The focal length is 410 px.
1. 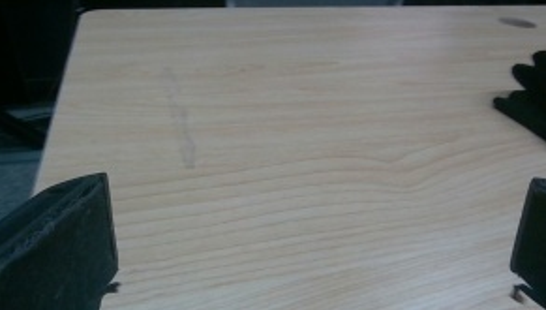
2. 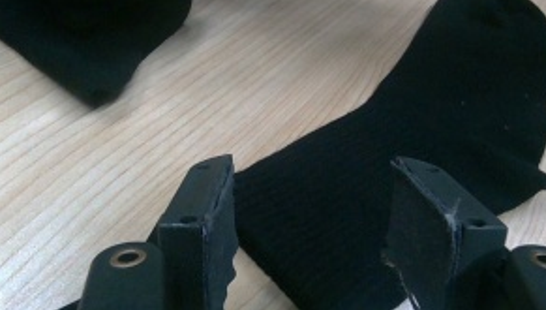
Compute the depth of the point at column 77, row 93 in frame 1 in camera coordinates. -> 30.5 cm.
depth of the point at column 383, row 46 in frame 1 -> 43.9 cm.
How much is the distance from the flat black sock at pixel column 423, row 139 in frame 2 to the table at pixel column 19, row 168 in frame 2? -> 16.4 cm.
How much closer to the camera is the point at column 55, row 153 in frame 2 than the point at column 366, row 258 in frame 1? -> 3.2 cm.
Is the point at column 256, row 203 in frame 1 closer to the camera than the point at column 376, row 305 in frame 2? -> No.
